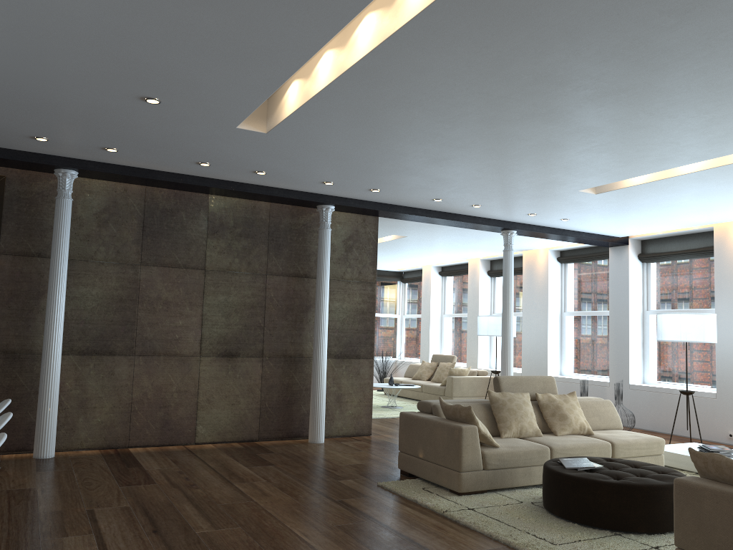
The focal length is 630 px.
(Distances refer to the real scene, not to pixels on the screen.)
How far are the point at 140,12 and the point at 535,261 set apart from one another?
32.3 feet

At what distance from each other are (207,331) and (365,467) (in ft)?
8.10

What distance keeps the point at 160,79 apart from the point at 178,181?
2707 millimetres

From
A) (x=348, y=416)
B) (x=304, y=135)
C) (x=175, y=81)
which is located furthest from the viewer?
(x=348, y=416)

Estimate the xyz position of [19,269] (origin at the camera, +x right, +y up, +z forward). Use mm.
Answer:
(-3562, 55, 6520)

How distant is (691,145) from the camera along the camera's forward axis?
5334mm

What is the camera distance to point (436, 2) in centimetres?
319

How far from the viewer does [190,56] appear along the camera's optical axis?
3.93 m

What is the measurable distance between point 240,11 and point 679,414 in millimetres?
8569

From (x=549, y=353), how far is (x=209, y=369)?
674cm

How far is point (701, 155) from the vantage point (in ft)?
18.5

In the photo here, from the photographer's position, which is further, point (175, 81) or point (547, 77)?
point (175, 81)

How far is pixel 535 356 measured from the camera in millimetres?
11912

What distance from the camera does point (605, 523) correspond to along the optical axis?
4404mm

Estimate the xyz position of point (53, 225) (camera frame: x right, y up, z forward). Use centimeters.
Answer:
(-330, 52, 670)

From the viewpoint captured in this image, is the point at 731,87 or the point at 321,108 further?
the point at 321,108

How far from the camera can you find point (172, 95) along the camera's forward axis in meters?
4.60

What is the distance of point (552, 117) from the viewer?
188 inches

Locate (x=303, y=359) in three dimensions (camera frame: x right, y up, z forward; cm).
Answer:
(-78, -106, 792)

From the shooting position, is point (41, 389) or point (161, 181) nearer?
point (41, 389)

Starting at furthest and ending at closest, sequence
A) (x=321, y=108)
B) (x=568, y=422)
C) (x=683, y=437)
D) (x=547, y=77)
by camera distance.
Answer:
(x=683, y=437) → (x=568, y=422) → (x=321, y=108) → (x=547, y=77)

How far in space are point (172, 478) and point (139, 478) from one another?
0.92 ft

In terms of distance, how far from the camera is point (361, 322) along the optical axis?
27.4 ft
